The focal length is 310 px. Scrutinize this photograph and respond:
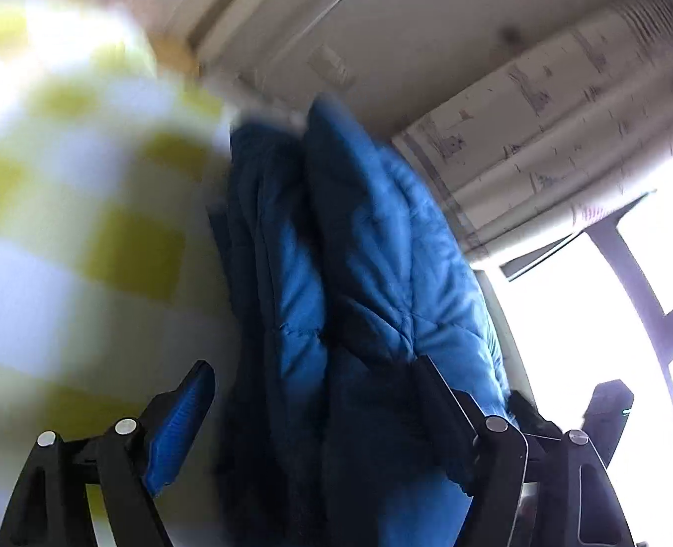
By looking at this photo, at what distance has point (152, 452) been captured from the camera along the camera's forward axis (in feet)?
0.20

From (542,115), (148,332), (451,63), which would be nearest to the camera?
(148,332)

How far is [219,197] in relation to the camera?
9.57 inches

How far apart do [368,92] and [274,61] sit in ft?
1.12

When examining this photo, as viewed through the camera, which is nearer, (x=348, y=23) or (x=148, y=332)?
(x=148, y=332)

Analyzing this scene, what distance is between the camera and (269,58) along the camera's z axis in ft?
2.58

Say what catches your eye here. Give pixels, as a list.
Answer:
- jacket (354, 304)
- curtain (561, 120)

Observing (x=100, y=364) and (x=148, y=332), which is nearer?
(x=100, y=364)

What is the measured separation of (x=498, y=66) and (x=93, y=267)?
4.086 feet

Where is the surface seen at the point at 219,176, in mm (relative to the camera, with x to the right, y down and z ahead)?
(-106, -90, 258)

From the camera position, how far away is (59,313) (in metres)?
0.11

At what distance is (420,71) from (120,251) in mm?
1107

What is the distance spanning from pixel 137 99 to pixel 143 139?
2.66 inches

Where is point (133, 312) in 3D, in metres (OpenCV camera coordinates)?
(-0.112, 0.021, 0.144)

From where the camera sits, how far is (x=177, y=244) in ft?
0.62

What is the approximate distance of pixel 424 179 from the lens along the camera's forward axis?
2.856ft

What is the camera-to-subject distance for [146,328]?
5.72 inches

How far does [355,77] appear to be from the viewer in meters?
0.90
